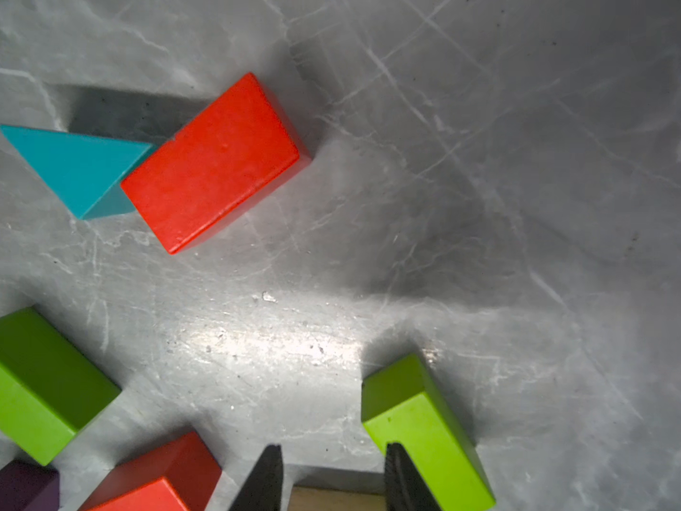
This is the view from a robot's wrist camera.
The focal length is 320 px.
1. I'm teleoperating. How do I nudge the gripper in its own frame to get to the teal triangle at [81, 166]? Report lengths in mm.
84 to the left, 72 up, 54 forward
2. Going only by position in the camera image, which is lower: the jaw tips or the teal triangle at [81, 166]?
the jaw tips
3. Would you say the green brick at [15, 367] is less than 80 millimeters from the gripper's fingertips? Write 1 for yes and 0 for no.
0
